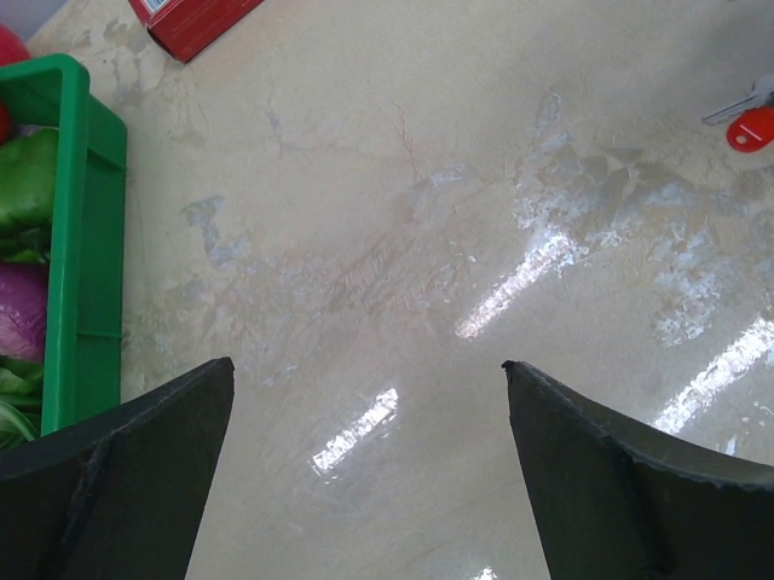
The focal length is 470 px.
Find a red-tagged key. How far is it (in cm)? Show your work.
Position in the image: (751, 132)
Opposite edges: (750, 110), (750, 151)
Apparent size = 151 − 110 = 41 px
Physical size ≈ 2.4 cm
Depth = focal length × physical size / apparent size = 470 × 2.4 / 41 = 27.5 cm
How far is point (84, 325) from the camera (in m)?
0.291
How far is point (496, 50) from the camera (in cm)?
31.4
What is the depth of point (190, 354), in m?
0.319
